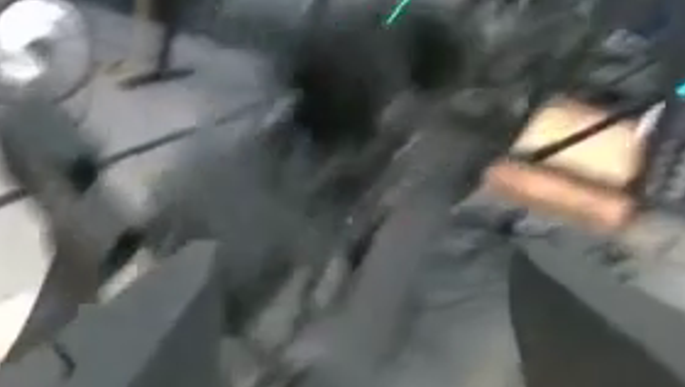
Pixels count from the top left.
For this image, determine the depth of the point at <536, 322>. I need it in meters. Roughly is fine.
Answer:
0.10 meters.
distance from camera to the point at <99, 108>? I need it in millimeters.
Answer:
4043 millimeters.
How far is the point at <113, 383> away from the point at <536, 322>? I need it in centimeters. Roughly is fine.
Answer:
5 centimeters.
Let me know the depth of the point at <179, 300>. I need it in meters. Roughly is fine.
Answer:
0.09 meters.
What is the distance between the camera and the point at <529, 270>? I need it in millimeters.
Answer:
102 millimeters.
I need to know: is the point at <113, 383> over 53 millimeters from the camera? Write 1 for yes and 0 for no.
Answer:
1
